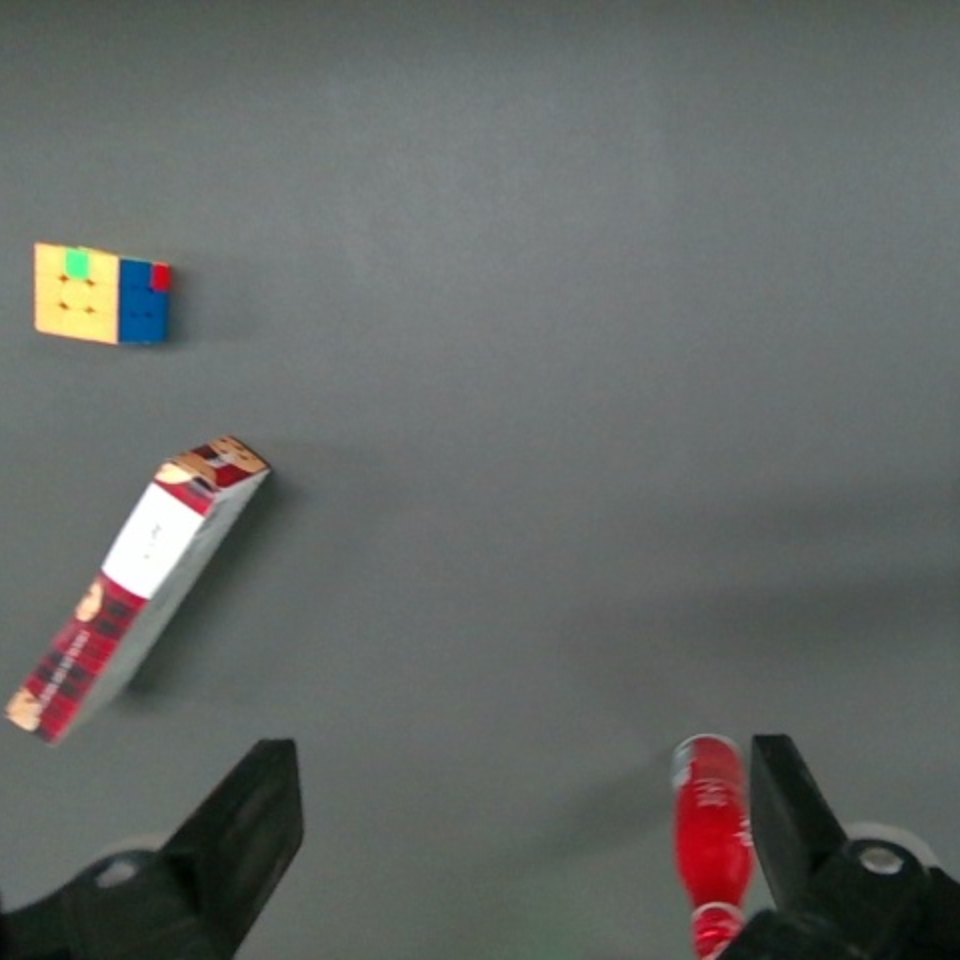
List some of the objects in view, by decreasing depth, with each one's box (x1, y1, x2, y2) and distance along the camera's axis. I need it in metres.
- rubik's cube: [34, 244, 170, 344], 0.501 m
- red and white box: [6, 436, 270, 744], 0.498 m
- red bottle: [674, 734, 754, 960], 0.485 m

